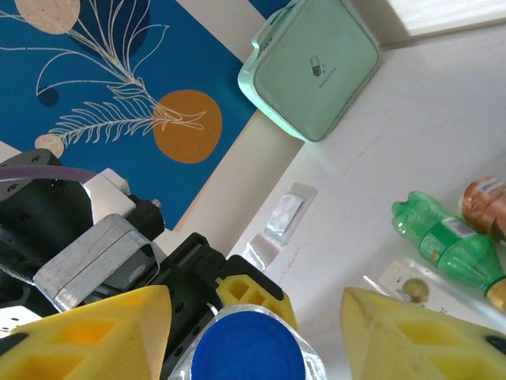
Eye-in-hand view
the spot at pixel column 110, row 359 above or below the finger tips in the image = below
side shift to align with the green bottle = right 210 millimetres
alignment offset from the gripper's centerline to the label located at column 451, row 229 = right 211 millimetres, down 115 millimetres
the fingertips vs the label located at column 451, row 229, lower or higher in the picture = lower
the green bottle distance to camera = 311 millimetres
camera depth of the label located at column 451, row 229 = 331 millimetres
